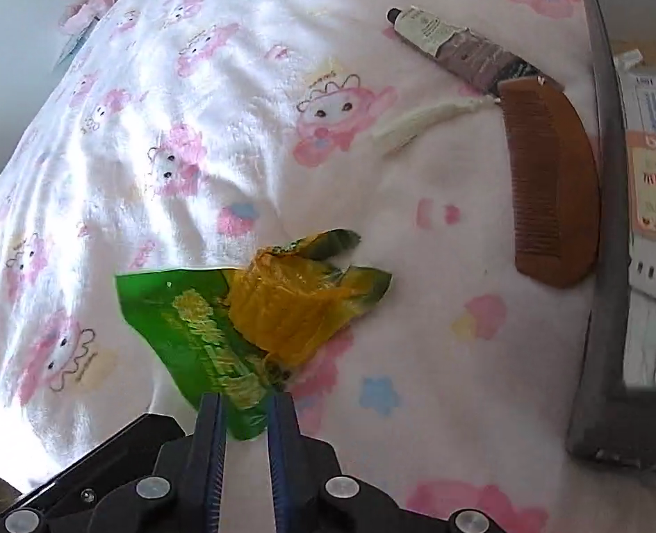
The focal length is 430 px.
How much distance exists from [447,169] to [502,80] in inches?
2.95

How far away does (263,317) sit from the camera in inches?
7.87

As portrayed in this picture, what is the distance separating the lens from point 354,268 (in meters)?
0.210

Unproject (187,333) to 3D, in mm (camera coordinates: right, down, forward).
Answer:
(-68, 32, 199)

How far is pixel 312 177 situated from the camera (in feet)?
0.880

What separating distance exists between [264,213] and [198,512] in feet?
0.724

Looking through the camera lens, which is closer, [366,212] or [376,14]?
[366,212]

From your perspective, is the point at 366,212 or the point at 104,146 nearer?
the point at 366,212

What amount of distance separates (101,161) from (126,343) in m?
0.235

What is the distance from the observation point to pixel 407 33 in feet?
0.909

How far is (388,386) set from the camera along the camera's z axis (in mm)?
176

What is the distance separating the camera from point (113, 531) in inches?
2.14

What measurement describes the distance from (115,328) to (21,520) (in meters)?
0.237

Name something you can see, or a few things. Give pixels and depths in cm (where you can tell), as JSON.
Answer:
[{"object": "white tassel", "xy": [417, 121], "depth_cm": 24.9}, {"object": "pink cartoon blanket", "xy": [251, 27], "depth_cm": 37.9}, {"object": "wooden comb", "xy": [553, 187], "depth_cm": 19.3}, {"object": "tube", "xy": [459, 48], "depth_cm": 25.0}, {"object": "snack packet", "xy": [251, 326], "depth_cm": 20.2}, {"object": "black box", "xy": [605, 208]}]

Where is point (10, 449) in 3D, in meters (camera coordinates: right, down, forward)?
(-0.232, 0.137, 0.234)

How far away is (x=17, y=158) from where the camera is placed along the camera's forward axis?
61.3cm

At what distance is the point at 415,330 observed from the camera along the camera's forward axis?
0.188 m

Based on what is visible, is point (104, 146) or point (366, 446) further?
point (104, 146)
